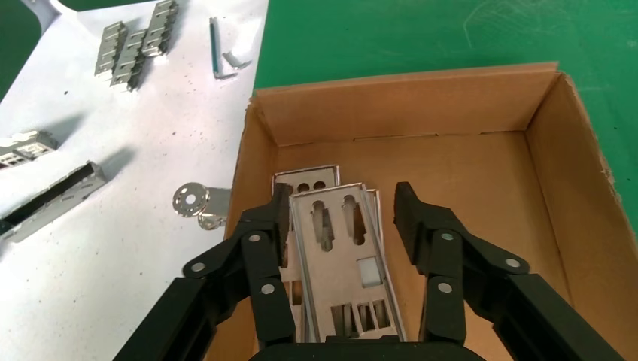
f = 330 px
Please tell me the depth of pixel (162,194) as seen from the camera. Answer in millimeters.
390

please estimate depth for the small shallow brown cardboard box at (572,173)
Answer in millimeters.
171

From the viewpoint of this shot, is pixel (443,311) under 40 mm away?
nope

